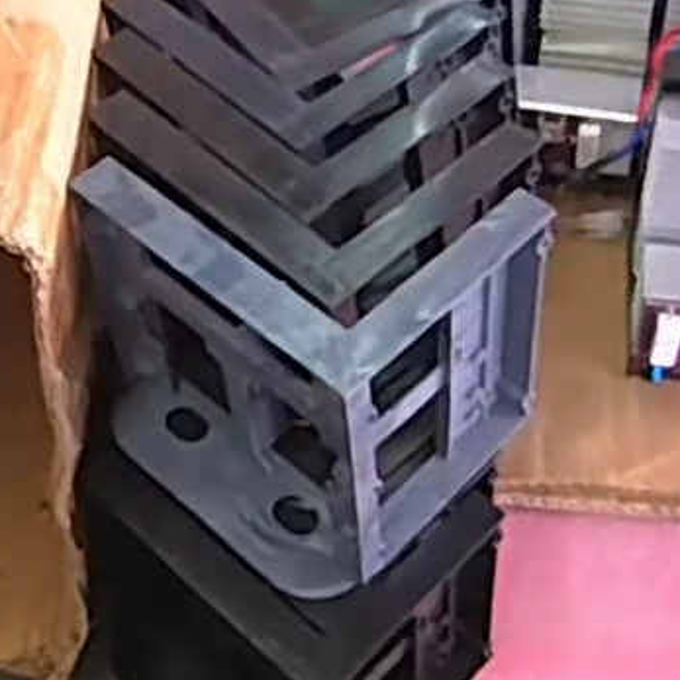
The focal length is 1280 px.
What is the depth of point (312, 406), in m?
0.358
